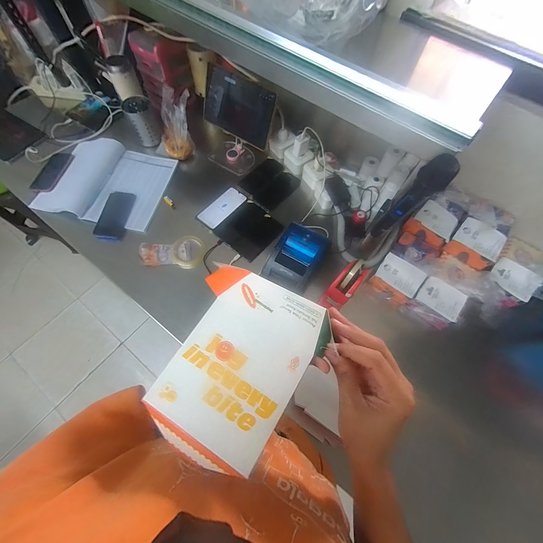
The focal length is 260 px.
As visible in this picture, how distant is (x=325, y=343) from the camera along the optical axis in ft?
0.827

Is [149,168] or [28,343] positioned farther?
[28,343]

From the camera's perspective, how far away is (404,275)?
2.212 feet

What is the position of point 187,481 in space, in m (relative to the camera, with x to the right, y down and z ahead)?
(-0.072, 0.181, 0.221)

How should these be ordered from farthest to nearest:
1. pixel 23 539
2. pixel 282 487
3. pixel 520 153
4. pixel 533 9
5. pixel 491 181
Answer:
pixel 491 181 > pixel 520 153 > pixel 533 9 > pixel 282 487 > pixel 23 539

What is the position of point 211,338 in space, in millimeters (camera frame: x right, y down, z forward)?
(-56, 63, 242)

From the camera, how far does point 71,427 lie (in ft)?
0.849

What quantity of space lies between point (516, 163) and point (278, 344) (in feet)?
2.540

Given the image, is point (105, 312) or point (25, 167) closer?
point (25, 167)

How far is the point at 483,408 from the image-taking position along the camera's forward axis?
864 mm

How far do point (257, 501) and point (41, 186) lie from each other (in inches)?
39.96

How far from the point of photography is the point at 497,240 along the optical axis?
0.646 metres

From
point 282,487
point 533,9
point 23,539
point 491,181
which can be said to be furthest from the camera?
point 491,181

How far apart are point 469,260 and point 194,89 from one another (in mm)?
1096

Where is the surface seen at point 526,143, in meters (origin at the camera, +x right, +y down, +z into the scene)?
(0.584, -0.294, 0.588)

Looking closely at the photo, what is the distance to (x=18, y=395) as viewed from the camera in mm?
1187

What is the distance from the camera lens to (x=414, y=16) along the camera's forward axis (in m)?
0.555

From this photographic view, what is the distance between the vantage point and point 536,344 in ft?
2.583

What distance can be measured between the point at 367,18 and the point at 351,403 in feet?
1.948

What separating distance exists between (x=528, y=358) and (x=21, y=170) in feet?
5.742

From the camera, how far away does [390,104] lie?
0.437 m

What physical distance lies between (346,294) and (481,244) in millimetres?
368
